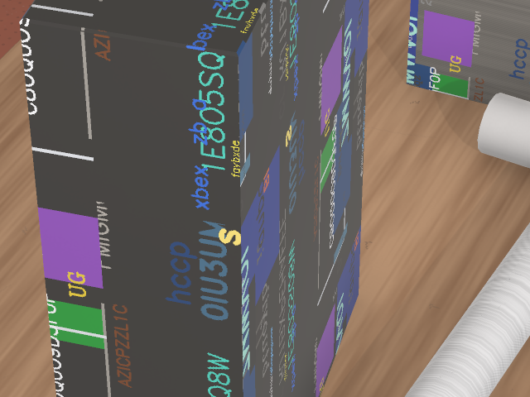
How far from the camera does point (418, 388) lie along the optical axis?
27.31 inches

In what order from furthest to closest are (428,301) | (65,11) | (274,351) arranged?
(428,301)
(274,351)
(65,11)

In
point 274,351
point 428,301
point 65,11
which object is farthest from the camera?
point 428,301

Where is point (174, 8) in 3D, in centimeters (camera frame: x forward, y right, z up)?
(53.0, -2.5, 5.2)

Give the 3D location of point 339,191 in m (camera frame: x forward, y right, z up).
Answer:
(0.688, 0.026, 0.002)

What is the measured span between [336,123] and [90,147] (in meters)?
0.136

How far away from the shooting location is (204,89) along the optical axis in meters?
0.523

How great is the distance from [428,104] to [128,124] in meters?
0.348

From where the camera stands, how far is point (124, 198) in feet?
1.822

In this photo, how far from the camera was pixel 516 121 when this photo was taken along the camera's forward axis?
81.7 cm

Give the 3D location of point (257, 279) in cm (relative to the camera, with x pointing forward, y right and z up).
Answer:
(58.2, -0.2, -2.4)

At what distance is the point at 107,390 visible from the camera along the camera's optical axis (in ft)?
1.992

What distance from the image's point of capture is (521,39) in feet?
2.749

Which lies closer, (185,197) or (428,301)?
(185,197)

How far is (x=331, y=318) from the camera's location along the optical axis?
717 mm

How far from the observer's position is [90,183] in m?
0.555

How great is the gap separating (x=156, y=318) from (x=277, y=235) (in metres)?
0.047

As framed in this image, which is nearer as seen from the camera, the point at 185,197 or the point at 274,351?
the point at 185,197

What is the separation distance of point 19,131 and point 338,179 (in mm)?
218

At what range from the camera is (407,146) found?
2.766 ft

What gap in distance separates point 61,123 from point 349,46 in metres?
0.146

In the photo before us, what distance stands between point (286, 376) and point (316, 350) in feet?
0.155
